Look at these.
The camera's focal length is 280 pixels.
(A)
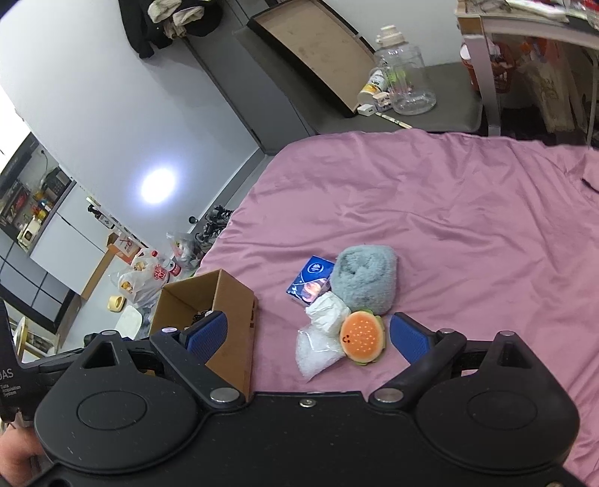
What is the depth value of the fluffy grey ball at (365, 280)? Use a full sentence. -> The fluffy grey ball at (365, 280) lies at roughly 305 millimeters from the camera.
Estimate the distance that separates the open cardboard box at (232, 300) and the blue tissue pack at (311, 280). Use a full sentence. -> The open cardboard box at (232, 300) and the blue tissue pack at (311, 280) are 116 millimeters apart.
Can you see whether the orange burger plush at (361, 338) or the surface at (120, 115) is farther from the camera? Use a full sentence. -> Between the orange burger plush at (361, 338) and the surface at (120, 115), the more distant from the lens is the surface at (120, 115).
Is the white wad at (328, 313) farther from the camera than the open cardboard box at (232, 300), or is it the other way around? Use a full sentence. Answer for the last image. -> When the white wad at (328, 313) and the open cardboard box at (232, 300) are compared by camera distance, the farther is the open cardboard box.
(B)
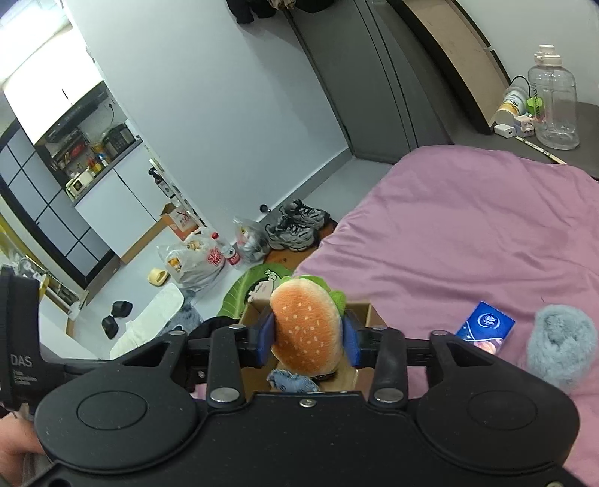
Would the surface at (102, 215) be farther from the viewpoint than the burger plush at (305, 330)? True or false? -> true
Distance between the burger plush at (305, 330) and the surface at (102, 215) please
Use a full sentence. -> The surface at (102, 215) lies at a distance from the burger plush at (305, 330) of about 2493 millimeters.
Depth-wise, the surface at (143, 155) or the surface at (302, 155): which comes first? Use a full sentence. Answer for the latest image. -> Comparing the surface at (143, 155) and the surface at (302, 155), the smaller distance from the camera belongs to the surface at (302, 155).
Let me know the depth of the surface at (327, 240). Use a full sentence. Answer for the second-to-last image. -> The surface at (327, 240) is at a depth of 447 millimeters.
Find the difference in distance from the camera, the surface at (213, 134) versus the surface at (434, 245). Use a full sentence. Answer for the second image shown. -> The camera's distance to the surface at (213, 134) is greater than its distance to the surface at (434, 245) by 799 millimeters.
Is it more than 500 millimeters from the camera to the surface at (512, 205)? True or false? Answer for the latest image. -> false
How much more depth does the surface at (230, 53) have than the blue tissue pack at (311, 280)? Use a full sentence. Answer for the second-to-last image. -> The front-to-back separation from the blue tissue pack at (311, 280) back to the surface at (230, 53) is 725 millimeters.
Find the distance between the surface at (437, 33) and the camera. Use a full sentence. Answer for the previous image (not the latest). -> From where the picture was taken, the surface at (437, 33) is about 627 millimeters away.
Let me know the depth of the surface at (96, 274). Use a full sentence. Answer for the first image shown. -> The camera is separated from the surface at (96, 274) by 1999 millimeters.
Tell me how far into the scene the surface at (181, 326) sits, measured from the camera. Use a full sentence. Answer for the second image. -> From the look of it, the surface at (181, 326) is 1151 millimeters from the camera.
